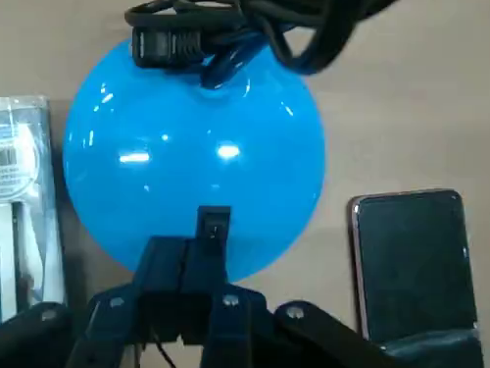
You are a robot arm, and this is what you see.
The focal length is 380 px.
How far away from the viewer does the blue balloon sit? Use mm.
189 mm

